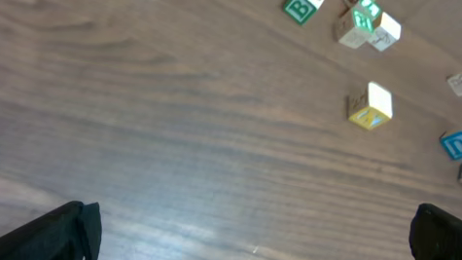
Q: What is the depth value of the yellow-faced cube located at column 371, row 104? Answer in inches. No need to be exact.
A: about 12 inches
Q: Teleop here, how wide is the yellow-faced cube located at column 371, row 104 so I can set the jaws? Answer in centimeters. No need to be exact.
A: about 5 centimeters
